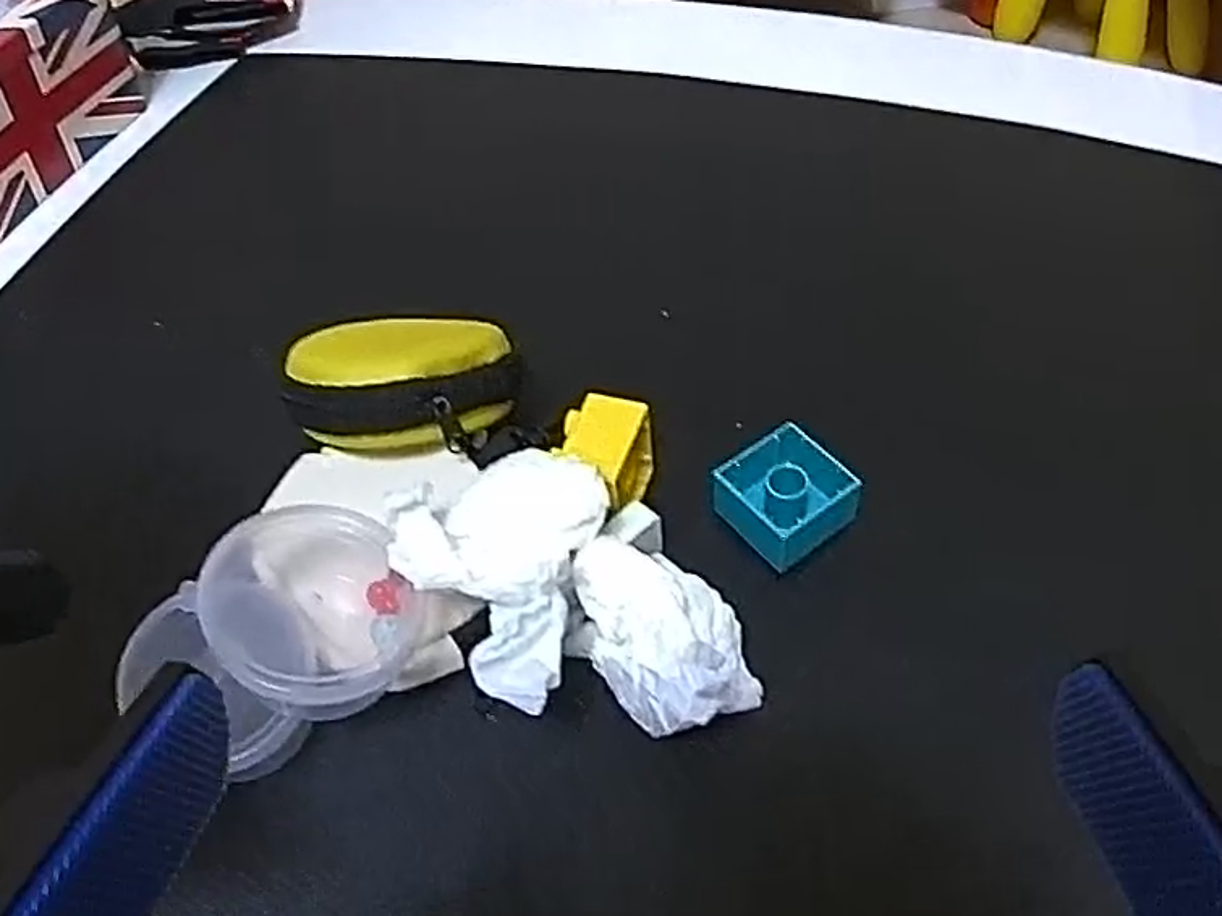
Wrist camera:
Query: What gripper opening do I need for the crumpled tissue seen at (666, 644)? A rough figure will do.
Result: ~4 cm
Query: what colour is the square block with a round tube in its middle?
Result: Teal
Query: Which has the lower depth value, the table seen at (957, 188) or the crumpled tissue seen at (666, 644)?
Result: The crumpled tissue
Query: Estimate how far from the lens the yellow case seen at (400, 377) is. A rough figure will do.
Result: ~29 cm
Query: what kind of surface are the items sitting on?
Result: They're on a flat black surface with a white border.
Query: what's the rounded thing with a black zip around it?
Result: It's a small zippered case.
